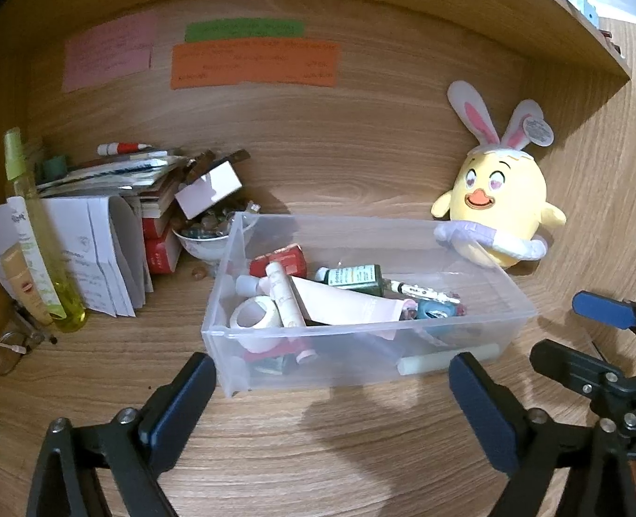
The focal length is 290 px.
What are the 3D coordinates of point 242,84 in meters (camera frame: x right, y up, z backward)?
(-0.095, 0.215, -0.299)

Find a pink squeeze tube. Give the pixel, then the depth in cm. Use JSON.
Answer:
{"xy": [346, 301], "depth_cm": 21.3}

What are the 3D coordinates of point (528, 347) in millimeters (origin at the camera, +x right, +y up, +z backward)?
(233, -97, -245)

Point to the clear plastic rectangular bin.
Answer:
(365, 360)

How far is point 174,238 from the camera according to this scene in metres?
0.313

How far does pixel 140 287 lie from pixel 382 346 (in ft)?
0.817

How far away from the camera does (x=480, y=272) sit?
0.272 m

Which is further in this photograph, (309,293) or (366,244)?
(366,244)

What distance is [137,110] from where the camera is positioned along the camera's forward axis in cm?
28.0

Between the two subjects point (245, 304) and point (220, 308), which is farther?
point (245, 304)

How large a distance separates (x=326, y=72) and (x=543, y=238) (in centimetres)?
38.3

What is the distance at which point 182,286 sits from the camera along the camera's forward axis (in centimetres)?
30.3

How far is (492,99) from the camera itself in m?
0.348

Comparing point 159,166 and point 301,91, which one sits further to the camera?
point 301,91

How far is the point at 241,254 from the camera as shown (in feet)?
0.926

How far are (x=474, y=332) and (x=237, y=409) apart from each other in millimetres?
190

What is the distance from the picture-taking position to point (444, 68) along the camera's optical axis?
0.319 meters

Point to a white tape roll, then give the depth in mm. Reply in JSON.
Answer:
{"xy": [255, 318], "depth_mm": 208}

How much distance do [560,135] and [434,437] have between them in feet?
1.418

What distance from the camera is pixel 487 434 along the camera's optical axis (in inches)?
2.43
